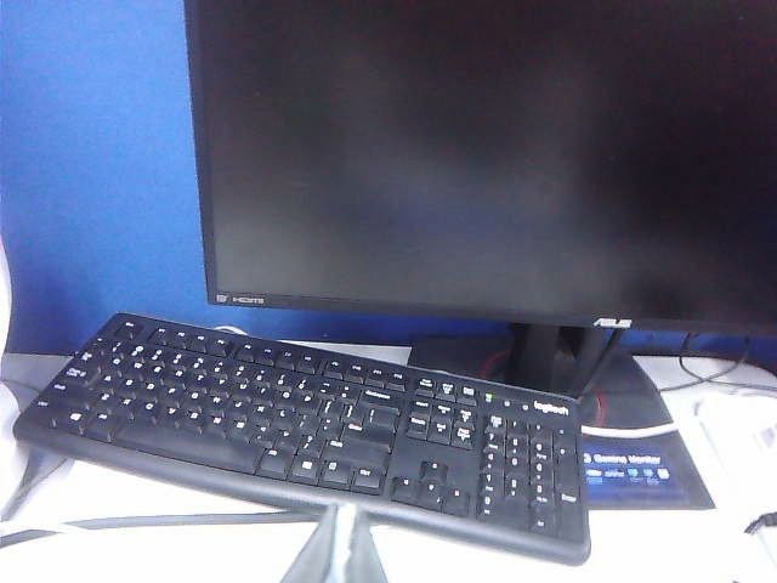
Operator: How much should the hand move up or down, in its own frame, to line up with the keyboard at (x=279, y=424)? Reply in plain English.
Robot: The up/down move of the end effector in its own frame that lines it up with the keyboard at (x=279, y=424) is 0.230 m down.
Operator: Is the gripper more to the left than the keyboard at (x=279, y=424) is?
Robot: no
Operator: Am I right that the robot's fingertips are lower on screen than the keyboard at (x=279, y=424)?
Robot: Yes.
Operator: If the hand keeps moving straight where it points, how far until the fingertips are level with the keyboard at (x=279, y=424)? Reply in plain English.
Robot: In the gripper's forward direction, the gap from the tips to the keyboard at (x=279, y=424) measures 0.273 m.
